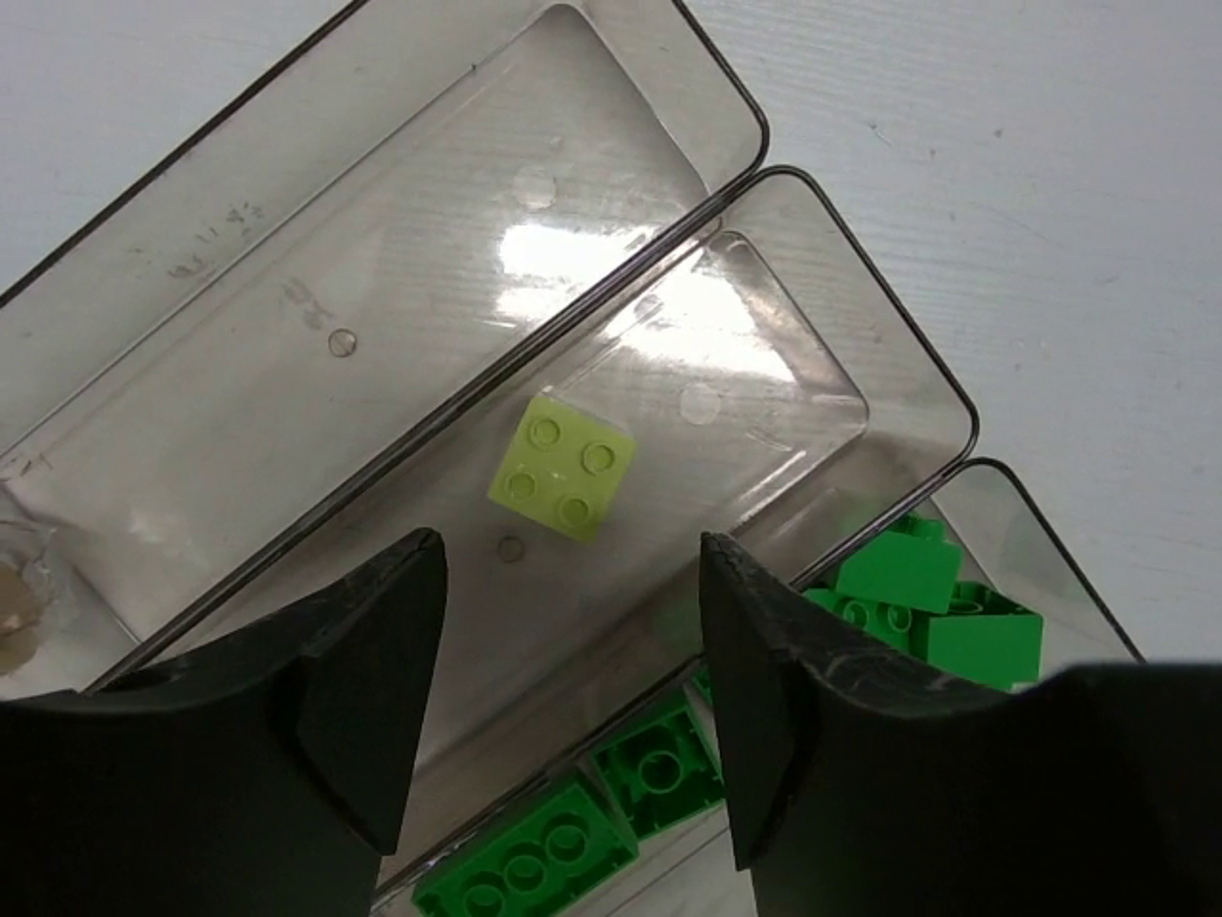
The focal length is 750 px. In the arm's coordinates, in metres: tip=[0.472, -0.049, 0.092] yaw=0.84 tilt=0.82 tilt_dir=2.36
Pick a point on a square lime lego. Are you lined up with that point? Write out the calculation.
Square lime lego: at (566, 463)
Spot straight below the gripper: (568, 512)
Error right in the image ~ 0.000 m
Error up in the image ~ 0.013 m
Image right, in the arm's axes = (cos(yaw), sin(yaw)) = (cos(0.84), sin(0.84)) = (0.667, 0.745)
Image up, in the arm's axes = (-sin(yaw), cos(yaw)) = (-0.745, 0.667)
Move = error right * image right + error up * image up = 0.000 * (0.667, 0.745) + 0.013 * (-0.745, 0.667) = (-0.010, 0.009) m
Target = tip + move = (0.472, -0.049) + (-0.010, 0.009) = (0.462, -0.040) m
Distance to move = sqrt((-0.010)**2 + 0.009**2) = 0.013 m
Lined up (within 0.02 m)? 0.013 < 0.02, so yes
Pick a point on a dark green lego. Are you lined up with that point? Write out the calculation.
Dark green lego: at (659, 772)
Spot straight below the gripper: (568, 512)
Error right in the image ~ 0.026 m
Error up in the image ~ -0.076 m
Image right, in the arm's axes = (cos(yaw), sin(yaw)) = (cos(0.84), sin(0.84)) = (0.667, 0.745)
Image up, in the arm's axes = (-sin(yaw), cos(yaw)) = (-0.745, 0.667)
Move = error right * image right + error up * image up = 0.026 * (0.667, 0.745) + (-0.076) * (-0.745, 0.667) = (0.074, -0.031) m
Target = tip + move = (0.472, -0.049) + (0.074, -0.031) = (0.546, -0.080) m
Distance to move = sqrt(0.074**2 + (-0.031)**2) = 0.080 m
Lined up (within 0.02 m)? 0.080 >= 0.02, so no
